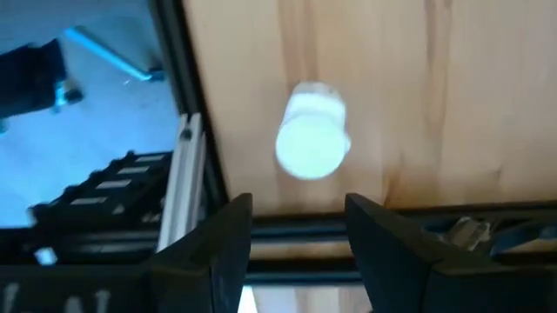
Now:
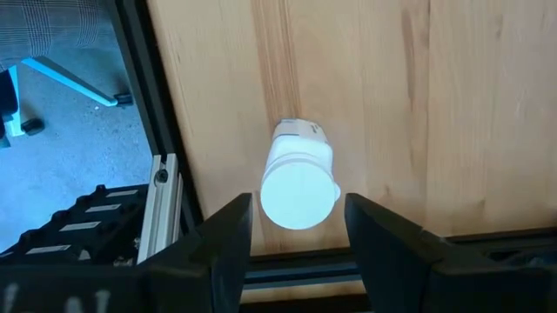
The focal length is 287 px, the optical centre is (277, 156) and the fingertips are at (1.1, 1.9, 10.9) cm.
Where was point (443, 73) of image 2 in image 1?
[464, 34]
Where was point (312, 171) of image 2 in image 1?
[324, 123]
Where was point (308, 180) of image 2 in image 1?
[320, 132]
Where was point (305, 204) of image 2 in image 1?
[316, 154]
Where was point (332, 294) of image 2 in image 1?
[342, 253]
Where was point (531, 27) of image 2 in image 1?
out of view
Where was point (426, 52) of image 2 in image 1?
[447, 12]
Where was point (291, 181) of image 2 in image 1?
[304, 132]
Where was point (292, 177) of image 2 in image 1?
[306, 130]
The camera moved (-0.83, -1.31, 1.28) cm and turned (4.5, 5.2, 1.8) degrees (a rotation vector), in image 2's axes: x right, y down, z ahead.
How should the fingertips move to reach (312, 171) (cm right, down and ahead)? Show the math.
Same point in image 1: (324, 123)
Lens distortion: small
With the camera's turn undone = (324, 123) rotated by (-4.5, -5.2, -1.8) degrees = (297, 145)
Disparity in y = 145 − 171 = -26 px
Pixels from centre = 145 − 156 = -11 px
Depth = (focal length × move down − pixels from centre × move ahead) / disparity = (287 × (-1.31) − (-11) × 1.28) / (-26) = (-375.97 − (-14.08)) / (-26) = -361.89 / (-26) = 13.9 cm
Right of the camera = (x − centre x) × depth / focal length = (312 − 277) × 13.9 / 287 = 1.7 cm
Down from the camera = (y − centre y) × depth / focal length = (171 − 156) × 13.9 / 287 = 0.7 cm
From the fingertips = (right, down, depth) − fingertips = (1.7, 0.7, 13.9) − (1.1, 1.9, 10.9) = (0.6, -1.2, 3.0) cm
Between the fingers? no
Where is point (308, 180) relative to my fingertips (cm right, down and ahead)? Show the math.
Same point in image 1: (320, 132)
Lens distortion: small
With the camera's turn undone = (320, 132) rotated by (-4.5, -5.2, -1.8) degrees = (293, 154)
Disparity in y = 154 − 180 = -26 px
Pixels from centre = 154 − 156 = -2 px
Depth = (focal length × move down − pixels from centre × move ahead) / disparity = (287 × (-1.31) − (-2) × 1.28) / (-26) = (-375.97 − (-2.56)) / (-26) = -373.41 / (-26) = 14.4 cm
Right of the camera = (x − centre x) × depth / focal length = (308 − 277) × 14.4 / 287 = 1.6 cm
Down from the camera = (y − centre y) × depth / focal length = (180 − 156) × 14.4 / 287 = 1.2 cm
From the fingertips = (right, down, depth) − fingertips = (1.6, 1.2, 14.4) − (1.1, 1.9, 10.9) = (0.5, -0.7, 3.5) cm
Between the fingers? no
